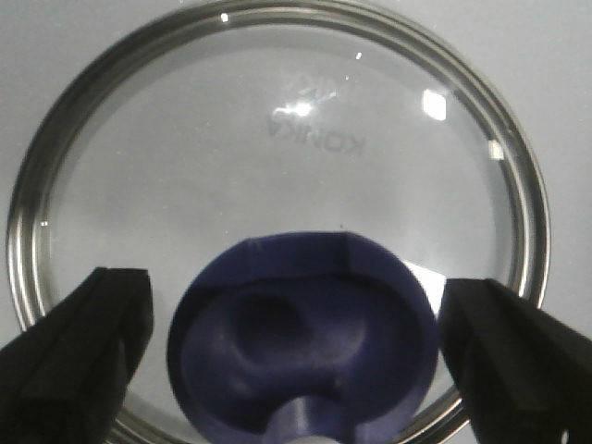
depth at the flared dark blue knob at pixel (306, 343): 10.7 centimeters
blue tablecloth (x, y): No blue tablecloth visible
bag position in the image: Not visible
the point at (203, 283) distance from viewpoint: 9.8 centimeters
